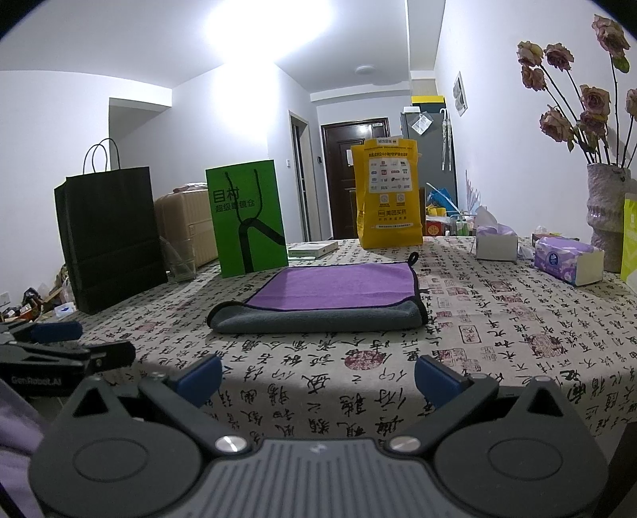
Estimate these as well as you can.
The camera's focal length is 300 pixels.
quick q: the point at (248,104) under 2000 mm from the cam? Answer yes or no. No.
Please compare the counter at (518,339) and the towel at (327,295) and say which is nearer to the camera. That would be the counter.
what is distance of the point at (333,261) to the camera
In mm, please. Close to 748 mm.
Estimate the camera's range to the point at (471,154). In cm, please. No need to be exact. Its depth is about 208 cm.
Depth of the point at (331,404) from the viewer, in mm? 263 mm or so.
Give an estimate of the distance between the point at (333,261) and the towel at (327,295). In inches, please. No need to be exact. Close to 11 in.
